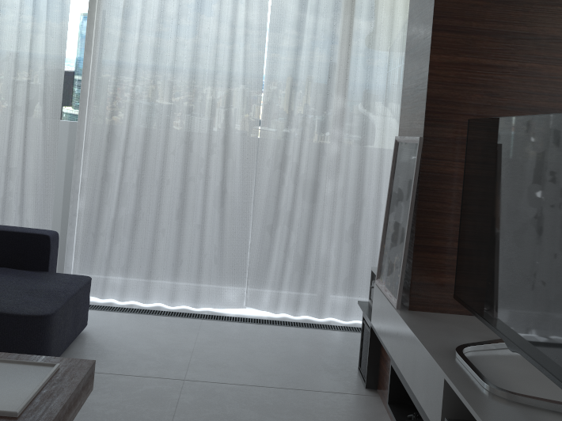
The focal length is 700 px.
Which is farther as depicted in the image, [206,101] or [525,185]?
[206,101]

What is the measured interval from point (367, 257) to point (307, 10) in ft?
5.40

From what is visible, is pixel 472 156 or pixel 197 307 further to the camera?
pixel 197 307

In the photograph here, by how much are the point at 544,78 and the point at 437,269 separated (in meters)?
0.89

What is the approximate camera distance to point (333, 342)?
417cm

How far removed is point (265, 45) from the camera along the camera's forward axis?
14.5 ft

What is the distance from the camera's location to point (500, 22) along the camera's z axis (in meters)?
2.79

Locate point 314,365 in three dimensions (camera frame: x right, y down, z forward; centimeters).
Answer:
(17, 79, 373)

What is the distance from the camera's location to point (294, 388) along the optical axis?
3.37 metres

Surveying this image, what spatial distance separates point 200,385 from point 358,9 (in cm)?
254

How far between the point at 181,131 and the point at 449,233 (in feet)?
7.12

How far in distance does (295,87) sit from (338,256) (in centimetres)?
113

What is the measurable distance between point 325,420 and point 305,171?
1883 mm

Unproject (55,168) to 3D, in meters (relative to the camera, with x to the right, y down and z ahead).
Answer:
(-1.47, -0.27, 4.51)

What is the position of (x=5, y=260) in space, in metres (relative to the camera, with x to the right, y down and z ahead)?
(-1.53, 0.28, 3.91)

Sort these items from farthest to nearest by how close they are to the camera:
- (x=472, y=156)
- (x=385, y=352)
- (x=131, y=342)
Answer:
(x=131, y=342) → (x=385, y=352) → (x=472, y=156)

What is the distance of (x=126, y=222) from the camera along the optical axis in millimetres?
4550

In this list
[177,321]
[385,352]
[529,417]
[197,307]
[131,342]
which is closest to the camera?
[529,417]

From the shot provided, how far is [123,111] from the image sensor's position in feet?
14.7

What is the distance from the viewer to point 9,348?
10.2 ft

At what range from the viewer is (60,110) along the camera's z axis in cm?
446

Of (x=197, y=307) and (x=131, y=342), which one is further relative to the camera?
(x=197, y=307)

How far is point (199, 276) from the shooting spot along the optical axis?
4549 millimetres
